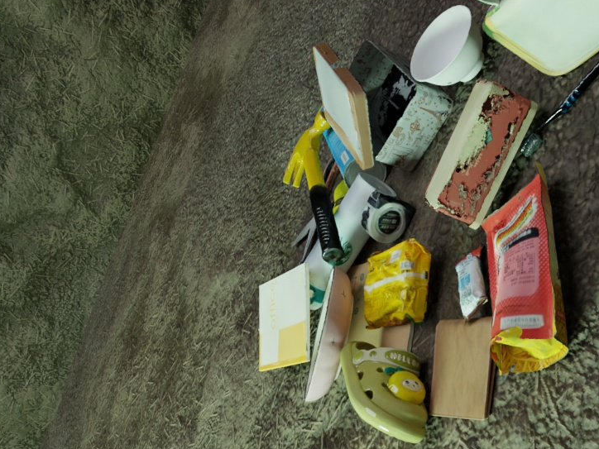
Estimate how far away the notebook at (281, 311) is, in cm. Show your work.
Edge pixels: (284, 272), (284, 366)
True span ≈ 14.7 cm
Apparent span = 366 - 272 = 94 px
Focal length ≈ 760 px
Depth = focal length × true span / apparent span = 760 × 14.7 / 94 = 118.9 cm
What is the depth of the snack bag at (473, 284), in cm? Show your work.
Edge pixels: (468, 253), (475, 317)
True span ≈ 7.6 cm
Apparent span = √((475 - 468)² + (317 - 253)²) = 64 px
Depth = focal length × true span / apparent span = 760 × 7.6 / 64 = 90.2 cm
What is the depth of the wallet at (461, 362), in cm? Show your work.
Edge pixels: (465, 320), (458, 418)
True span ≈ 11.2 cm
Apparent span = √((465 - 458)² + (418 - 320)²) = 98 px
Depth = focal length × true span / apparent span = 760 × 11.2 / 98 = 86.9 cm
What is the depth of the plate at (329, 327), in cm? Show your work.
Edge pixels: (345, 272), (315, 401)
True span ≈ 18.8 cm
Apparent span = √((345 - 315)² + (401 - 272)²) = 132 px
Depth = focal length × true span / apparent span = 760 × 18.8 / 132 = 108.2 cm
